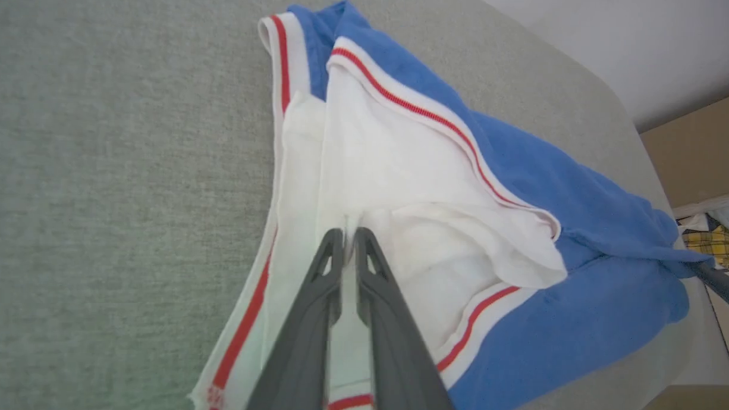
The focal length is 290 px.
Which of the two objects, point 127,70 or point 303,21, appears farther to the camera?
point 303,21

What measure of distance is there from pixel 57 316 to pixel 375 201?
0.378 ft

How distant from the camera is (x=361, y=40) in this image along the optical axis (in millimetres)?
148

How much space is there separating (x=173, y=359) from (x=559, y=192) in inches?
9.76

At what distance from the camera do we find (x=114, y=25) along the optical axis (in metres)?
0.11

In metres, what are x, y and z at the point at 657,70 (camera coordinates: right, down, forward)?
(0.729, -0.333, 0.688)

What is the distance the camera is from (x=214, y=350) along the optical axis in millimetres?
99

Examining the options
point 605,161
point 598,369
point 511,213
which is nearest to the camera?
point 511,213

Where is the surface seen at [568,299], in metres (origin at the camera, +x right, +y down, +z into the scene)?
(0.131, 0.061, 0.190)

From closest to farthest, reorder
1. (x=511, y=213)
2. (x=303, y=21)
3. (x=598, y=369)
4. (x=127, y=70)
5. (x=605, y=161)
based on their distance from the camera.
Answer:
1. (x=127, y=70)
2. (x=303, y=21)
3. (x=511, y=213)
4. (x=598, y=369)
5. (x=605, y=161)

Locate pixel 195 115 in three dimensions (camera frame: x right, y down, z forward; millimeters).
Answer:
(-68, -36, 116)

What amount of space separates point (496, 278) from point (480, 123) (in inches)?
3.94

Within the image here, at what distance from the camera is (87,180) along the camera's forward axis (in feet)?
0.31

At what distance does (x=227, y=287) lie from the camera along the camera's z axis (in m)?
0.11

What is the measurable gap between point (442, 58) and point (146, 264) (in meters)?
0.22

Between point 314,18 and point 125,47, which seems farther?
point 314,18

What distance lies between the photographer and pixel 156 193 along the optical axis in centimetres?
10.3

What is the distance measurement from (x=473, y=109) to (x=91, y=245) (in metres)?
0.22

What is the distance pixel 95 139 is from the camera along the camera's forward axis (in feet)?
0.32

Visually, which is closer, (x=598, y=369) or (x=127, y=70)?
(x=127, y=70)

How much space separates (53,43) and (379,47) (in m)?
0.14

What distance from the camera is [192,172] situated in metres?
0.11

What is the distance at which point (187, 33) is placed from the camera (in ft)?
0.41
